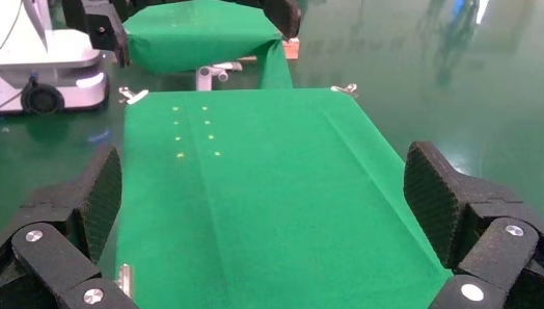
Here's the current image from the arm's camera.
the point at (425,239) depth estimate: 71.4cm.
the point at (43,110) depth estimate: 174.5cm.
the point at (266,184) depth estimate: 79.9cm.
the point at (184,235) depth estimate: 69.6cm.
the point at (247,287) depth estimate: 63.0cm.
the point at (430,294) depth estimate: 63.8cm.
